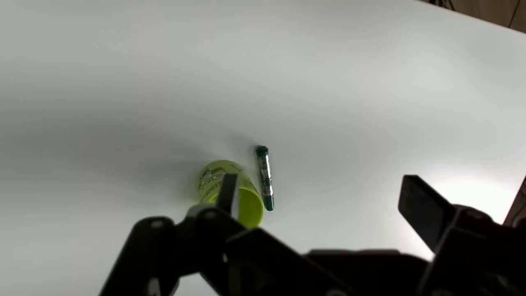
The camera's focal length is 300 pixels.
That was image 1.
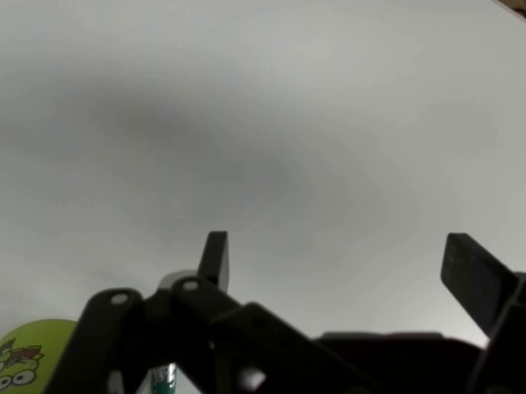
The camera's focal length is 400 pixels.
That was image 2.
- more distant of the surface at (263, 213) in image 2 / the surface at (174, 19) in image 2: The surface at (263, 213) in image 2
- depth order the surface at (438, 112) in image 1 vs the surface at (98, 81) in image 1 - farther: The surface at (438, 112) in image 1
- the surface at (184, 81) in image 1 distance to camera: 41.7 centimetres
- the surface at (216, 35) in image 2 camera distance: 22.0 centimetres
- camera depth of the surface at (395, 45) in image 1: 49.1 centimetres
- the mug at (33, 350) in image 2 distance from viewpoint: 23.8 centimetres
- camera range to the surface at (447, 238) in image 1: 9.4 centimetres
